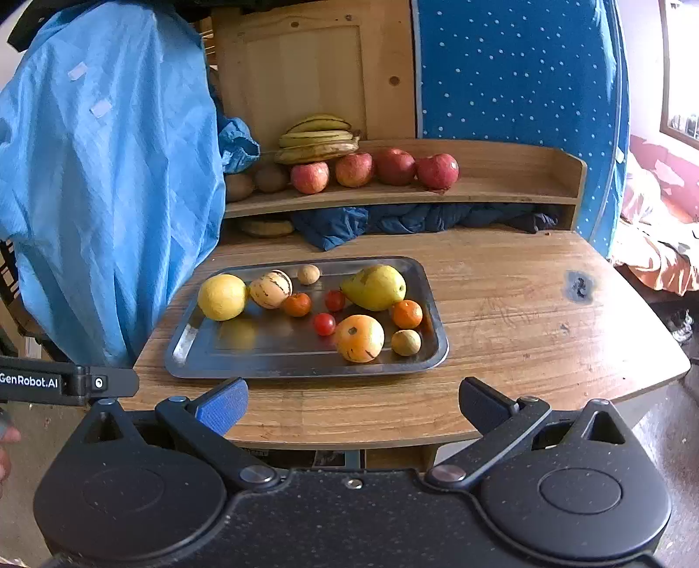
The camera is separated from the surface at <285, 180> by 522 millimetres.
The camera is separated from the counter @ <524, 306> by 360 millimetres.
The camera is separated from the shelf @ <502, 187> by 498 millimetres.
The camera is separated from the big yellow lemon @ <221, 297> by 348 millimetres.
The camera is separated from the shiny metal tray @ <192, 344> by 345 millimetres.
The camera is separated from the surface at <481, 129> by 507 millimetres.
